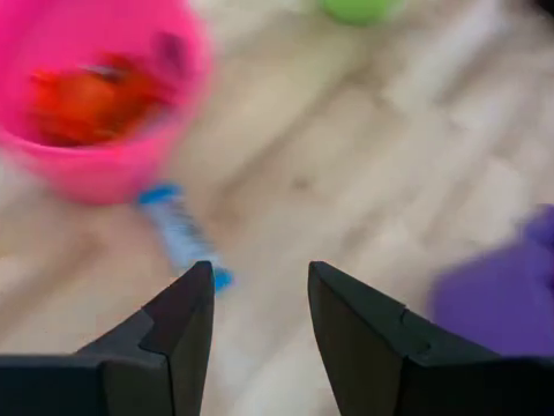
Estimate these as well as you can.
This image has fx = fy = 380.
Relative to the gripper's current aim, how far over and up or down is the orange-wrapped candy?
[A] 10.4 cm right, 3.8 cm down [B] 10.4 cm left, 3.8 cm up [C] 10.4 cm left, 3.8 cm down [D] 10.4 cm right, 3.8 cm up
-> B
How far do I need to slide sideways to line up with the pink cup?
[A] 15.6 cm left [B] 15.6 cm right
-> A
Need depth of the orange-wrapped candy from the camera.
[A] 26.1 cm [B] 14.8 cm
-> A
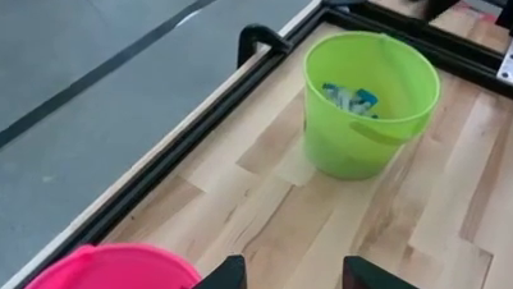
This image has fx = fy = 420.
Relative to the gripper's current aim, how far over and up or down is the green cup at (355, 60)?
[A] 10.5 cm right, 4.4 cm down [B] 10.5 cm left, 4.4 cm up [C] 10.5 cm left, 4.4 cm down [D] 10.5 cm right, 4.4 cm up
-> D
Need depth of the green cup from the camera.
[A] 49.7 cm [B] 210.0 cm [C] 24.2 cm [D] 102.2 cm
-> A
